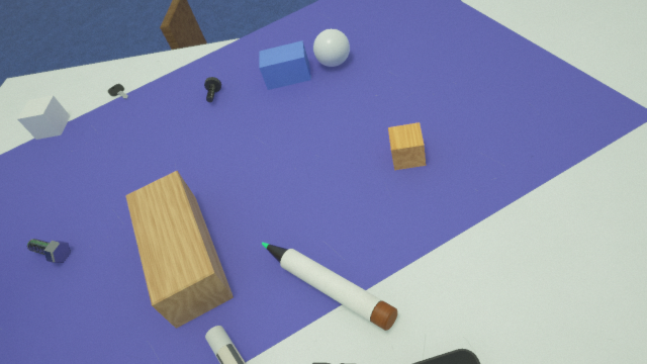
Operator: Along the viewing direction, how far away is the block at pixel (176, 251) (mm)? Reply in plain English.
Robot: From where the picture was taken, the block at pixel (176, 251) is about 372 mm away.
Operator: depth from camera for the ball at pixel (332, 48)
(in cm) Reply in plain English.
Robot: From where the picture was taken, the ball at pixel (332, 48) is about 51.6 cm away.
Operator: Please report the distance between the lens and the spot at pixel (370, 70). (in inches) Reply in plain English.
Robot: The spot at pixel (370, 70) has a depth from the camera of 20.8 in.
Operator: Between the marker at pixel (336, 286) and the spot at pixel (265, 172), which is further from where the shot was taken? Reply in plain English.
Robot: Out of the spot at pixel (265, 172) and the marker at pixel (336, 286), the one further from the camera is the spot at pixel (265, 172).
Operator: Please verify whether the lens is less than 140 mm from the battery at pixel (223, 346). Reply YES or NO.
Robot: NO.
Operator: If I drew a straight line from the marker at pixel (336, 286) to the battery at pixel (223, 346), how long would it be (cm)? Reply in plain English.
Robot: The real-world distance between the marker at pixel (336, 286) and the battery at pixel (223, 346) is approximately 8.9 cm.
